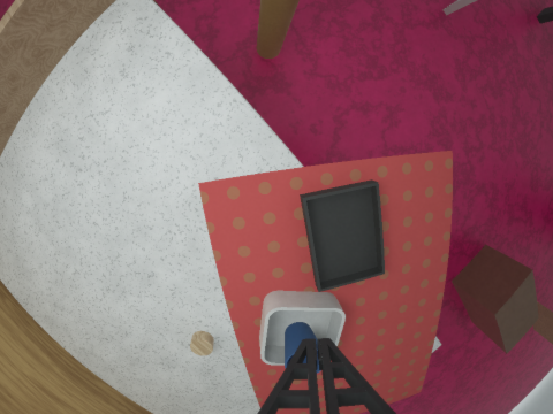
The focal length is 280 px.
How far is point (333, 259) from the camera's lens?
1.477ft

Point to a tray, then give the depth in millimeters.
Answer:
[345, 234], 441 millimeters

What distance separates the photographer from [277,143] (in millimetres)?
399

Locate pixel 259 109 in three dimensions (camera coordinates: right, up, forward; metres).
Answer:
(-0.063, 0.353, 0.962)

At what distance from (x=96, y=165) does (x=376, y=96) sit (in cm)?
98.6

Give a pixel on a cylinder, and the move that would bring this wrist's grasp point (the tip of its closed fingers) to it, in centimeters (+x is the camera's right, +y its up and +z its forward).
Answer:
[202, 343], offset (-15.4, -18.1, 32.7)

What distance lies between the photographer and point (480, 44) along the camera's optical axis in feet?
3.106

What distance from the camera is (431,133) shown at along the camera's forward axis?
1.041 m

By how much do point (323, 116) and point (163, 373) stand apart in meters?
0.956

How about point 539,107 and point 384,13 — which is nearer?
point 384,13

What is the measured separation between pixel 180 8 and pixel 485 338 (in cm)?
264.2

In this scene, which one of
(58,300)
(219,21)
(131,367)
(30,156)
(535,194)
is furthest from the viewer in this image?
(535,194)

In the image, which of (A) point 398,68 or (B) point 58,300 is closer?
(B) point 58,300

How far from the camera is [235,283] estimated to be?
44.8cm

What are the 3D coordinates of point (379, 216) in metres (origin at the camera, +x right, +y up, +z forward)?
(0.163, -0.016, 0.416)

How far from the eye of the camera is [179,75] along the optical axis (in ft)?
1.181

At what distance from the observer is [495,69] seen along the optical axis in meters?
0.984

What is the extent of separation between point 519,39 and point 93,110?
6.471 feet

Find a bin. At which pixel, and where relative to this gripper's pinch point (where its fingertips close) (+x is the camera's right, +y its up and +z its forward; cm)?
(286,319), offset (-0.2, -13.9, 35.4)

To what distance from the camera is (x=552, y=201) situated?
1.231 metres
